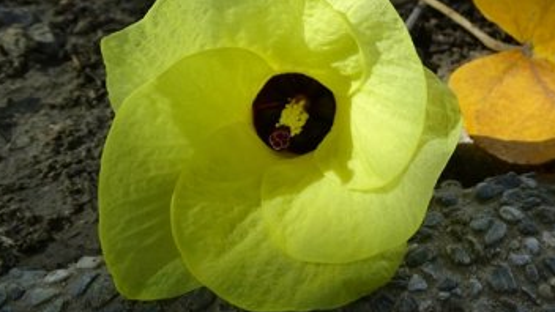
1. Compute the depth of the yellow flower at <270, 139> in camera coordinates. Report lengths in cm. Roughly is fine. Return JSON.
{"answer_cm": 26}
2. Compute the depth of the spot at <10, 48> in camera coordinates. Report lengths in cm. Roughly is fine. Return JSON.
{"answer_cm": 32}
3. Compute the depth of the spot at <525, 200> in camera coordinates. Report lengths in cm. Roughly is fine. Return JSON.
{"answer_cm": 28}
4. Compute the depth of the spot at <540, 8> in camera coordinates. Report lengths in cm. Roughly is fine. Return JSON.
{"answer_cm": 32}
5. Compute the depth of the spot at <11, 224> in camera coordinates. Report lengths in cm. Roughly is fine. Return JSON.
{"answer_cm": 28}
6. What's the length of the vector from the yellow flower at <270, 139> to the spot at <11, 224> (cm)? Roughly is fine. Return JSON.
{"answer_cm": 7}
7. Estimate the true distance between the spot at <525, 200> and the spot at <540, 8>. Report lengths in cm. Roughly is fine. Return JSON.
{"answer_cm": 6}
